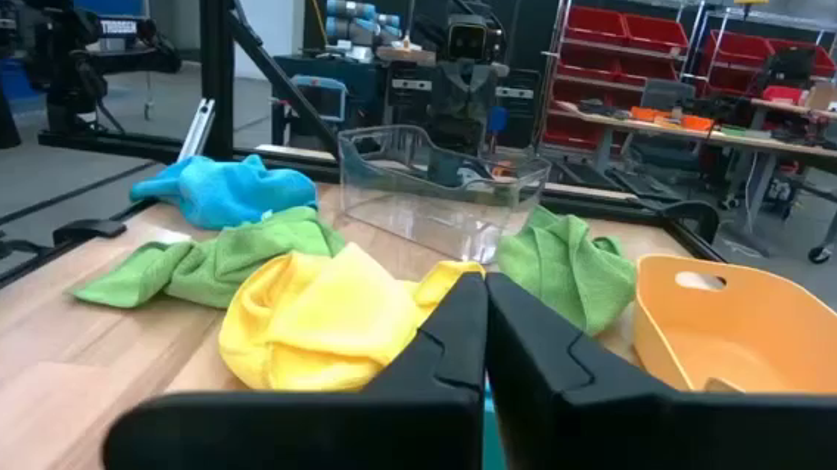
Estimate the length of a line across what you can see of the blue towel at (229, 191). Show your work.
Actual size ≈ 21.4 cm
Opposite edges: (131, 194), (314, 190)
Apparent size = √((314 - 131)² + (194 - 190)²) = 183 px
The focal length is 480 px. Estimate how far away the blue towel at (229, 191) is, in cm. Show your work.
Distance = focal length · actual size / apparent size = 480 · 21.4 / 183 = 56.1 cm
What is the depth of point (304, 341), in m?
0.332
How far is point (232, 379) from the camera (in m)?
0.326
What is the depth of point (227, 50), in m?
0.687
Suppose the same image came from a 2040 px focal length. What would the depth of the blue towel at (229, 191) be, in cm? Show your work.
Distance = focal length · actual size / apparent size = 2040 · 21.4 / 183 = 238.6 cm
